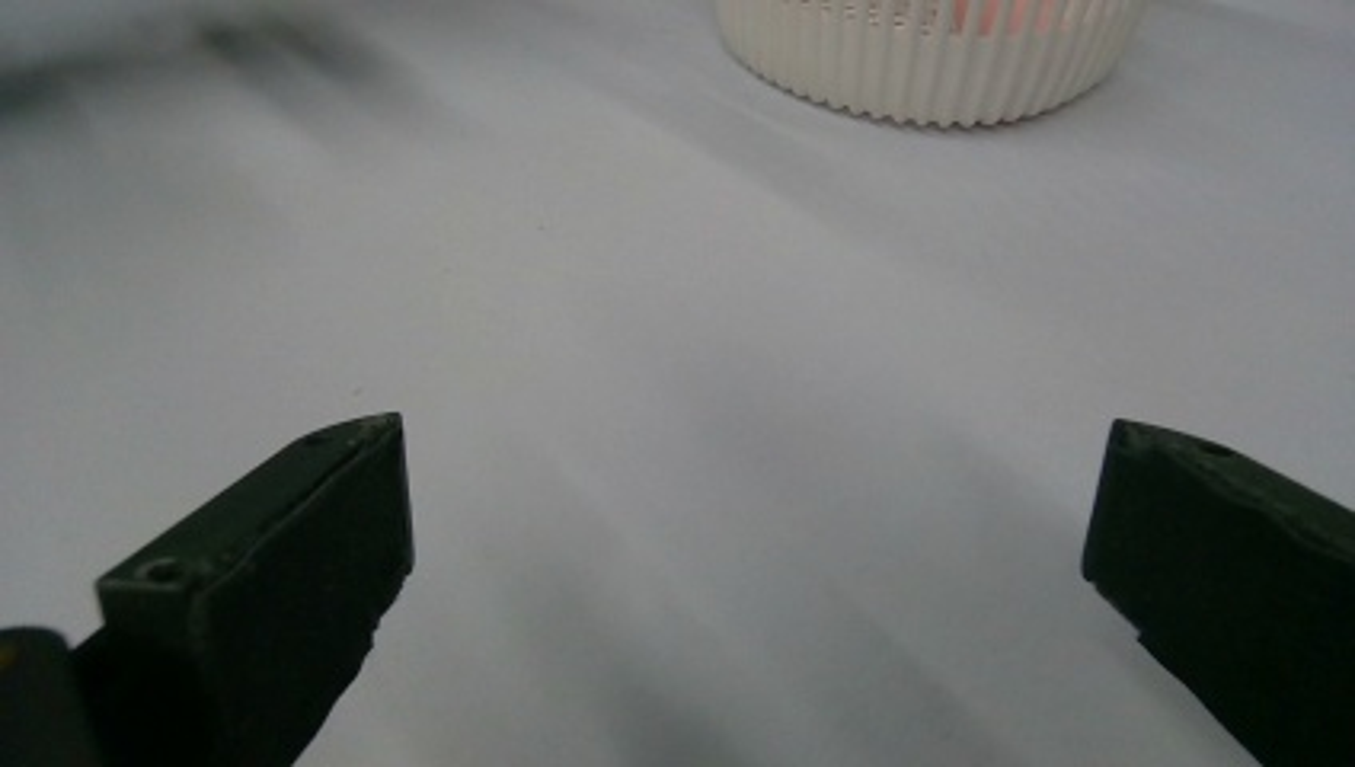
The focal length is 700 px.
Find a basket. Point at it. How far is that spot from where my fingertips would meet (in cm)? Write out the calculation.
Where the fingertips would meet: pixel (731, 423), depth ≈ 11.2 cm
Basket: pixel (934, 55), depth ≈ 20.4 cm
Ahead = object depth - fingertip depth = 20.4 - 11.2 = 9.2 cm
Right of the fingertips ≈ 6.7 cm
Down from the fingertips ≈ -10.3 cm
Straight-line distance = sqrt(ahead^2 + right^2 + down^2) = sqrt(9.2^2 + 6.7^2 + (-10.3)^2) = 15.3 cm
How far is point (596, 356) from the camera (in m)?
0.175
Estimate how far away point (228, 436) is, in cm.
17.1
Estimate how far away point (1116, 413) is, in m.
0.151
